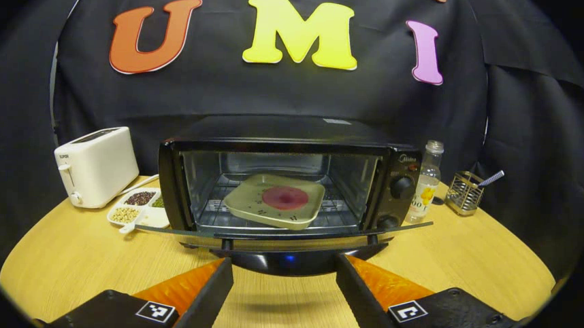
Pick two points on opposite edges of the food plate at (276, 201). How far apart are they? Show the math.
Physical span ≈ 14.3 cm
Edge pixels: (231, 192), (319, 209)
Span in the image = √((319 - 231)² + (209 - 192)²) = 90 px
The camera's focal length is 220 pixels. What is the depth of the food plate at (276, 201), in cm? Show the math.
Distance = focal length · physical span / span in the image = 220 · 14.3 / 90 = 35.0 cm
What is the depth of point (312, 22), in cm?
49.2
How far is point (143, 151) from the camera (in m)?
0.523
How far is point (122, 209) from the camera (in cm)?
32.0
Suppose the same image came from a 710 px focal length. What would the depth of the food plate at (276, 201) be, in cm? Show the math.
Distance = focal length · physical span / span in the image = 710 · 14.3 / 90 = 112.8 cm
